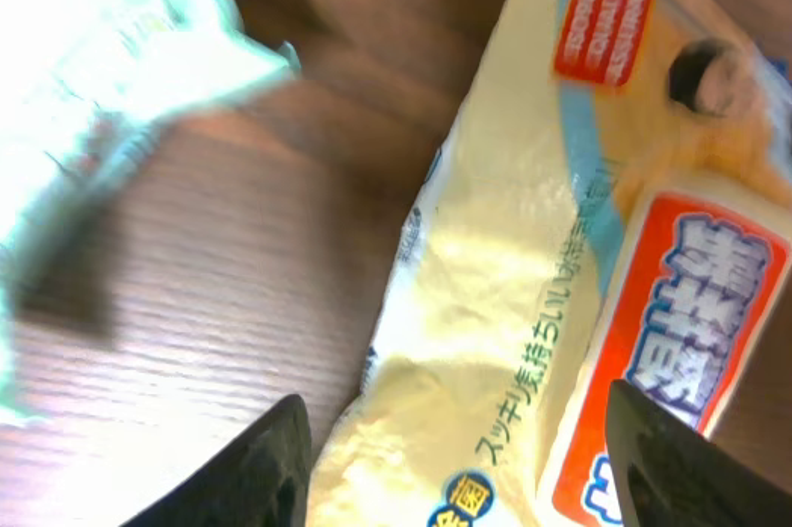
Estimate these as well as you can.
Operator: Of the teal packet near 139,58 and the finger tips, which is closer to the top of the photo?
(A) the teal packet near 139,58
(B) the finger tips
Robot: (A) the teal packet near 139,58
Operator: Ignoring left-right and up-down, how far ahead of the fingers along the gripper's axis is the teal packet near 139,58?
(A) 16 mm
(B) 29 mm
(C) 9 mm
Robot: (B) 29 mm
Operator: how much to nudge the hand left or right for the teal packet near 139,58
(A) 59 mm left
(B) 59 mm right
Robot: (A) 59 mm left
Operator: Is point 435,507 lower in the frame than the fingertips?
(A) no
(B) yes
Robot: (B) yes
